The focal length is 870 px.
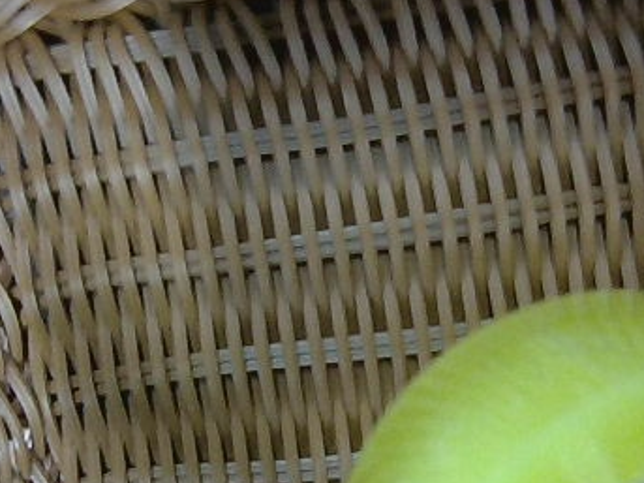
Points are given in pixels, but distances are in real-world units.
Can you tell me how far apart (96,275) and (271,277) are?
40mm

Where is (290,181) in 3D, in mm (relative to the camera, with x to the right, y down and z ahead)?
(-7, -13, 198)

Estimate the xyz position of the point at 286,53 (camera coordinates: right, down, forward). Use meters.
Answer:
(-0.008, -0.042, 0.198)

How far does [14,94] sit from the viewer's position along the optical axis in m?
0.203

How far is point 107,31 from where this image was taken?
200 mm

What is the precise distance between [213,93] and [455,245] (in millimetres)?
64

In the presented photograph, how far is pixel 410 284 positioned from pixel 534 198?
0.034m

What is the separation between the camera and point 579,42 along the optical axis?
19.5 centimetres

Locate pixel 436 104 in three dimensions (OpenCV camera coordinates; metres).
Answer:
(0.025, -0.030, 0.196)

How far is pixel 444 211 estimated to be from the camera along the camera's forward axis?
0.647 ft

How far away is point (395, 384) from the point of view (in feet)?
0.655

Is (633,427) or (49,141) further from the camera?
(49,141)

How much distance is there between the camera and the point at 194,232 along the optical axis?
200 millimetres

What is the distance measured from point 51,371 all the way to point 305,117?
84mm

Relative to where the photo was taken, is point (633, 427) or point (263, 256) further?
point (263, 256)

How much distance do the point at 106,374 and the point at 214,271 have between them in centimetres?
3.6

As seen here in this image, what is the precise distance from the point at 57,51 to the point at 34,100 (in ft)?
0.040

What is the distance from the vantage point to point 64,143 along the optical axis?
202 mm

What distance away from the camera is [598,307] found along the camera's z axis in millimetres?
179

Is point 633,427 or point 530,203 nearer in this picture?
point 633,427

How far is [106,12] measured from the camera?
0.647ft
